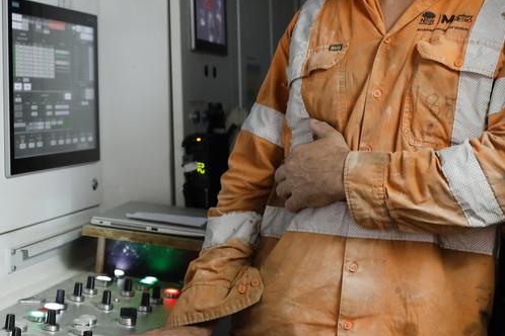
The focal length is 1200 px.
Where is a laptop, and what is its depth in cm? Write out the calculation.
Position in the image: (154, 219)
Opposite edges: (92, 215), (205, 223)
Size in the image = √((205 − 92)² + (223 − 215)²) = 113 px
Real size ≈ 23.1 cm
Distance from the camera = focal length × real size / size in the image = 1200 × 23.1 / 113 = 245.3 cm
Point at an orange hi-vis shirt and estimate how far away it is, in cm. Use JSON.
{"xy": [401, 180], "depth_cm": 187.6}
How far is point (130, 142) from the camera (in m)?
2.744
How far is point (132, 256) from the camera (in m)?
2.447
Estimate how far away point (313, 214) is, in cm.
201.5
